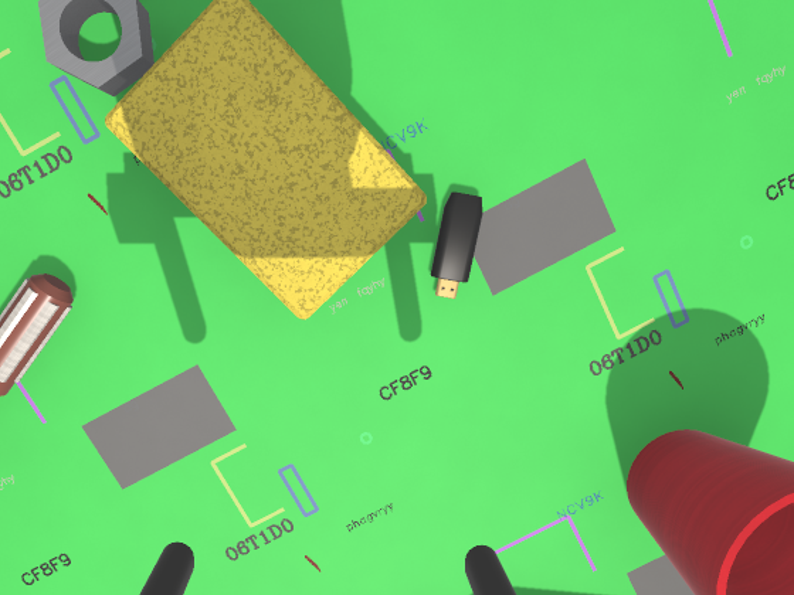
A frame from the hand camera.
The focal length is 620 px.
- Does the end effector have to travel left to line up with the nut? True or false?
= true
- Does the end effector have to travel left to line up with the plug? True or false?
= false
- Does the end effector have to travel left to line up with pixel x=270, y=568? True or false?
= true
